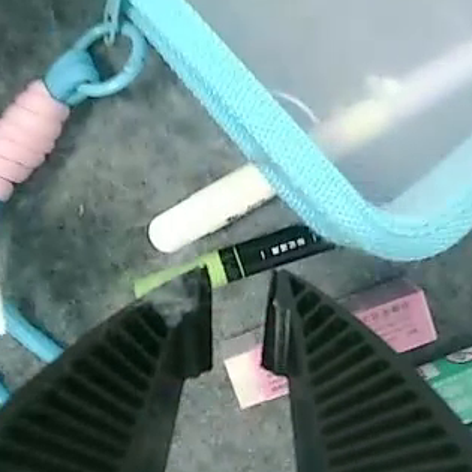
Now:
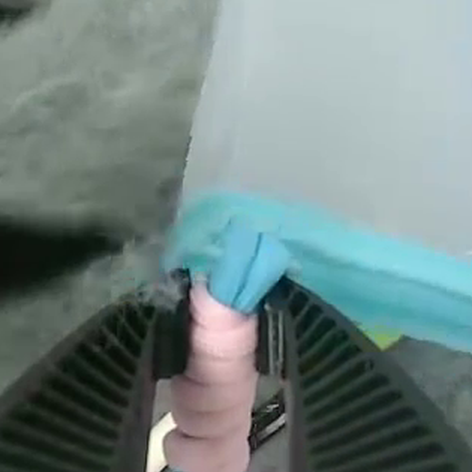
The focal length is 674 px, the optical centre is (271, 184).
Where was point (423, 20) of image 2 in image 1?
out of view
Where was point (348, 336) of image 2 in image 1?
on the gripper
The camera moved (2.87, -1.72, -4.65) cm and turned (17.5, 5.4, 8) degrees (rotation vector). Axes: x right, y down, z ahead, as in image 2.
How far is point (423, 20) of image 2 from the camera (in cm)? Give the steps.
Same point in image 1: out of view, so can't triangulate
Depth: about 24.8 cm
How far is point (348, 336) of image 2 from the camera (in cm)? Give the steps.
Same point in image 1: it moves with the camera, so can't triangulate
Depth: about 11.0 cm
